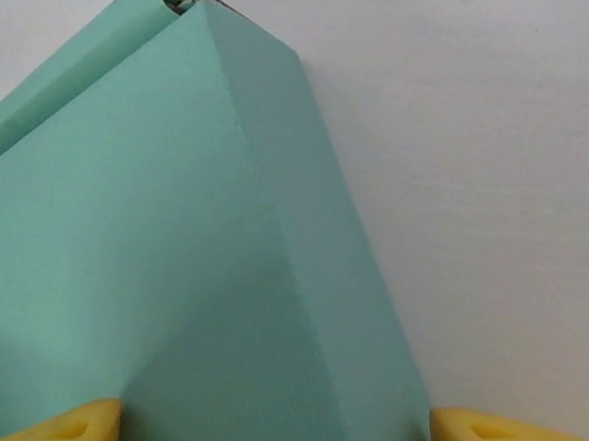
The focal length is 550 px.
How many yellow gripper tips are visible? There are two yellow gripper tips.
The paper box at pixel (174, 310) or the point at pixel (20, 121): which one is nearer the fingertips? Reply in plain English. The paper box sits closer.
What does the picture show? A close view of a teal cardboard box on a pale, whitish surface, with yellow gripper tips at the bottom corners.
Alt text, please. Teal box between yellow gripper tips
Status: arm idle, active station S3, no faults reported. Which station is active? The active station is S3.
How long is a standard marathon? About 42.2 kilometres
